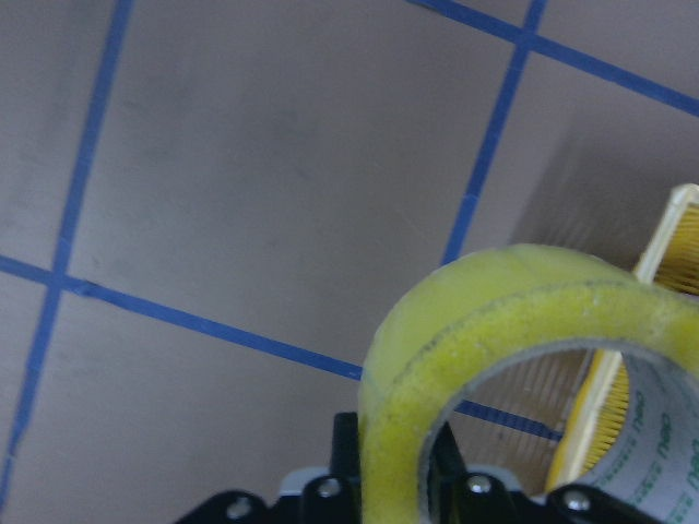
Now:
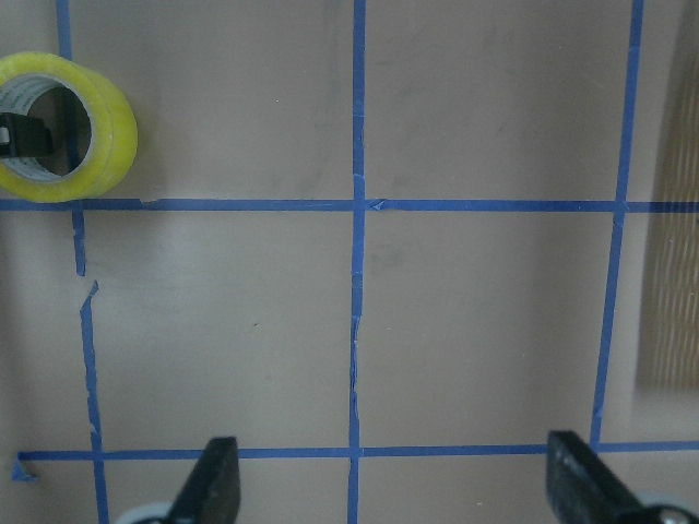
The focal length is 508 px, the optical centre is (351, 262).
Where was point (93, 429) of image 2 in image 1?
out of view
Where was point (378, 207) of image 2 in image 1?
[82, 292]
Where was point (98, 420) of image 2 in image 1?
out of view
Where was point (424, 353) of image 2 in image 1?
[101, 496]
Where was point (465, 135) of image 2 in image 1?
[224, 236]
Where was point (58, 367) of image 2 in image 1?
out of view
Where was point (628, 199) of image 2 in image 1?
hidden
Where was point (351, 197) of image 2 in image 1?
[48, 266]
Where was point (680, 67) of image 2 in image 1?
[528, 237]
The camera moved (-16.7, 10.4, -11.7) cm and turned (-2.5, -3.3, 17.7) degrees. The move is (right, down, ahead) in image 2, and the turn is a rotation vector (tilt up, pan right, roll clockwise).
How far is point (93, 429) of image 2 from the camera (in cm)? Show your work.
Same point in image 1: out of view, so can't triangulate
Depth by eye ≈ 48.3 cm
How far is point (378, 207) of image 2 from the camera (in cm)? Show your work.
Same point in image 1: (82, 292)
Lens distortion: small
Without the rotation = (82, 292) rotated by (2.5, 3.3, -17.7) degrees = (137, 343)
Parallax in x = 137 − 378 = -241 px
Pixels from centre = 137 − 351 = -214 px
Depth = (focal length × move right − pixels from centre × move ahead) ÷ parallax = (508 × (-16.7) − (-214) × (-11.7)) ÷ (-241) = (-8483.6 − 2503.8) ÷ (-241) = -10987.4 ÷ (-241) = 45.6 cm
